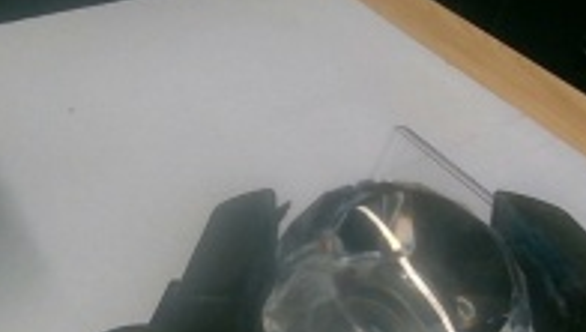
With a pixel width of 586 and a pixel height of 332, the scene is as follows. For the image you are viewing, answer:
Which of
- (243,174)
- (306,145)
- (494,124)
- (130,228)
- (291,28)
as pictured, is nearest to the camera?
(130,228)

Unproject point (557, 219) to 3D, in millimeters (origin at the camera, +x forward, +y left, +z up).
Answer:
(92, -38, -8)

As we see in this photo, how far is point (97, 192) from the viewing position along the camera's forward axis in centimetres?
36.4

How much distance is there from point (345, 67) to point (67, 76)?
0.637 ft

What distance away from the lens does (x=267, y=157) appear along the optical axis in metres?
0.400

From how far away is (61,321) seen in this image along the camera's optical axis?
0.297m

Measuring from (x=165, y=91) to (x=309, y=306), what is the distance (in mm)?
379

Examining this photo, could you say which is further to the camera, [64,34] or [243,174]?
[64,34]

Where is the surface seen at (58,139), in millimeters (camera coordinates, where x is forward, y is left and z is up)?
(399, 139, 15)

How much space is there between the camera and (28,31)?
1.620 feet

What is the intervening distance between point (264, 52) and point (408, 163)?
24.6 centimetres

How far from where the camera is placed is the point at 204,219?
355 millimetres

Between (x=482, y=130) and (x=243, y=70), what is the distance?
0.566ft

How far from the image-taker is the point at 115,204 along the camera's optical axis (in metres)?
0.358

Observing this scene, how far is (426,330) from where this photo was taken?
8.1cm

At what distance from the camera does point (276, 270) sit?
3.42 inches

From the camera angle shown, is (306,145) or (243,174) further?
(306,145)

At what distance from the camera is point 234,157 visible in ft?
1.304

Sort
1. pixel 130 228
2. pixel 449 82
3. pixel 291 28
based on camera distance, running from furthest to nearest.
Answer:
pixel 291 28
pixel 449 82
pixel 130 228

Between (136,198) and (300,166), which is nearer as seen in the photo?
(136,198)

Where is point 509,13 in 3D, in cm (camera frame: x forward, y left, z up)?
(147.7, -49.1, 34.2)

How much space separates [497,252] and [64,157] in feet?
1.117
